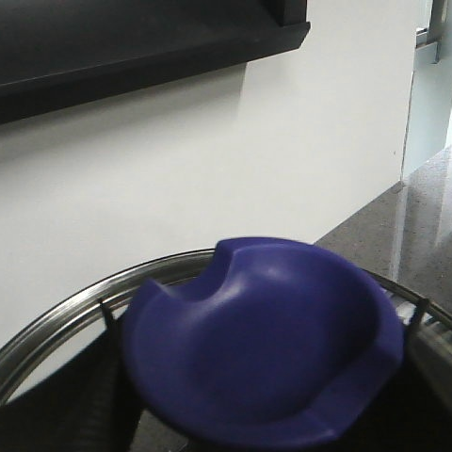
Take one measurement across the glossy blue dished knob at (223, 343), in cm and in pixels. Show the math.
Real span ~ 5.2 cm
Edge pixels: (121, 343), (403, 343)
Span in the image = 403 - 121 = 282 px
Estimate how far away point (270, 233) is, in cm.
59.6
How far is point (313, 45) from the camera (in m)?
0.538
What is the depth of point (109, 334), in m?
0.089
